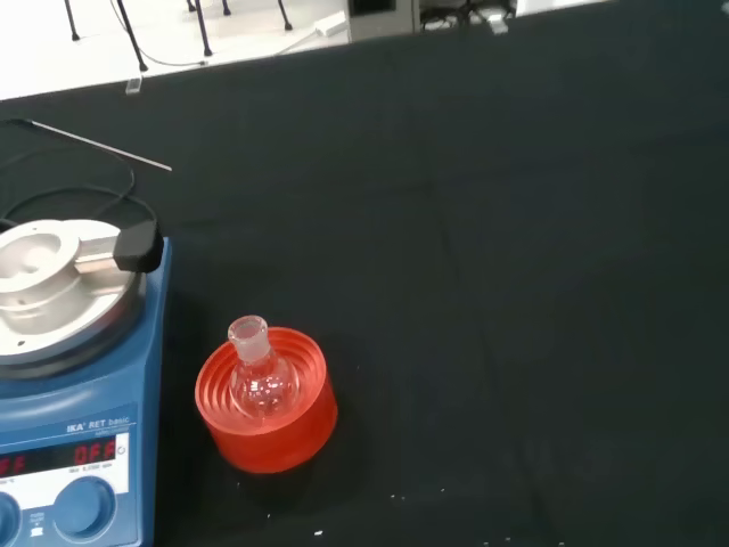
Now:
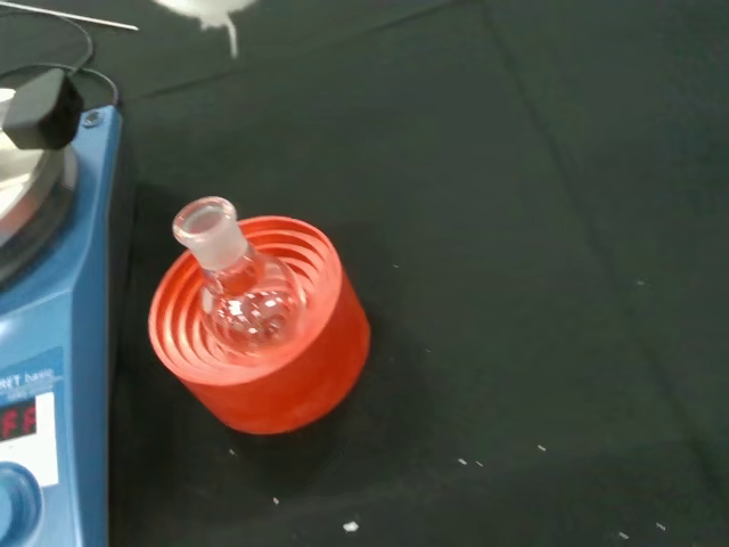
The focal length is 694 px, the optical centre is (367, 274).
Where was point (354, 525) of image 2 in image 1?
[321, 532]
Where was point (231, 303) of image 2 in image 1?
[253, 383]
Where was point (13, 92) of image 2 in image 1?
[117, 231]
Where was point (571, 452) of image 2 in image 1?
[459, 494]
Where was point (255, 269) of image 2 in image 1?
[271, 363]
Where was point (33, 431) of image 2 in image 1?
[112, 457]
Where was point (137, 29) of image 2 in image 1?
[170, 169]
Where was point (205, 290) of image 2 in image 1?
[234, 372]
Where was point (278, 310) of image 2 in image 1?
[279, 391]
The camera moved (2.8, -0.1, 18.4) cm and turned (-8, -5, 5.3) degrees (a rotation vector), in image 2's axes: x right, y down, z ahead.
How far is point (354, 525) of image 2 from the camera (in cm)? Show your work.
Same point in image 1: (321, 532)
Lens distortion: small
With the camera's turn undone = (321, 532) rotated by (8, 5, -5.3) degrees = (401, 427)
Disparity in y = 427 - 525 = -98 px
Pixels from centre = 427 - 274 = 153 px
Depth = (focal length * move down - pixels from centre * move ahead) / disparity = (694 * (-0.1) - 153 * 18.4) / (-98) = (-69.4 - 2815.2) / (-98) = -2884.6 / (-98) = 29.4 cm
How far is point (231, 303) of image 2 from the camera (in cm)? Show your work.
Same point in image 1: (253, 383)
Lens distortion: small
With the camera's turn undone = (253, 383) rotated by (8, 5, -5.3) degrees = (321, 292)
Disparity in x = 321 - 231 = 90 px
Pixels from centre = 321 - 367 = -46 px
Depth = (focal length * move right - pixels from centre * move ahead) / disparity = (694 * 2.8 - (-46) * 18.4) / 90 = (1943.2 - (-846.4)) / 90 = 2789.6 / 90 = 31.0 cm
